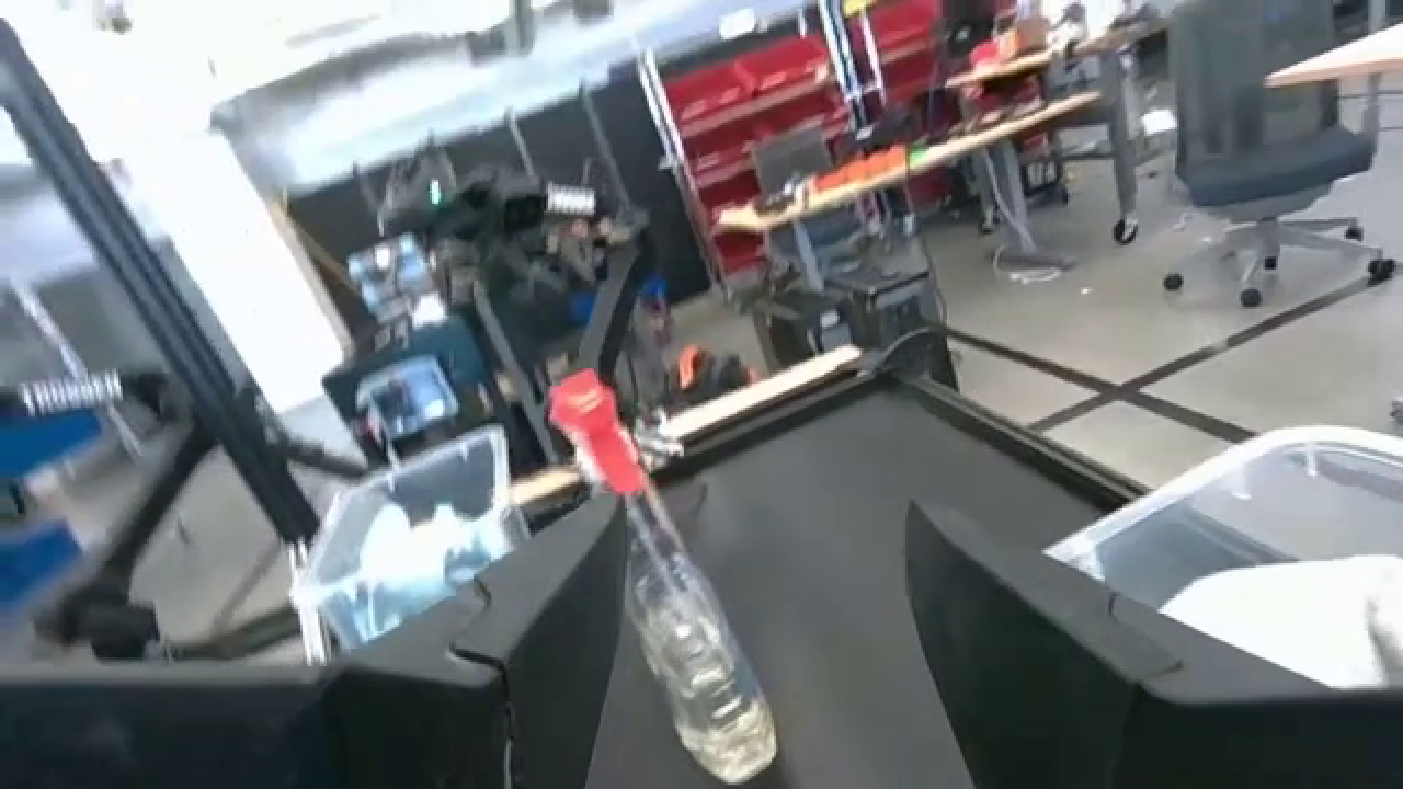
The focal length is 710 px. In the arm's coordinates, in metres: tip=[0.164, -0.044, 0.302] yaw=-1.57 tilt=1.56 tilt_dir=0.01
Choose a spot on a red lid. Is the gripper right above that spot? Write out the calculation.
Red lid: at (582, 397)
Spot straight below the gripper: below the image
Offset right in the image ≈ -0.099 m
Offset up in the image ≈ 0.251 m
Image right, in the arm's axes = (cos(yaw), sin(yaw)) = (cos(-1.57), sin(-1.57)) = (0.001, -1.000)
Image up, in the arm's axes = (-sin(yaw), cos(yaw)) = (1.000, 0.001)
Move = offset right × image right + offset up × image up = -0.099 × (0.001, -1.000) + 0.251 × (1.000, 0.001) = (0.251, 0.099) m
Goal = tip + move = (0.164, -0.044) + (0.251, 0.099) = (0.415, 0.055) m
Distance to move = √(0.251² + 0.099²) = 0.270 m
Lined up (within 0.02 m)? 0.270 ≥ 0.02, so no
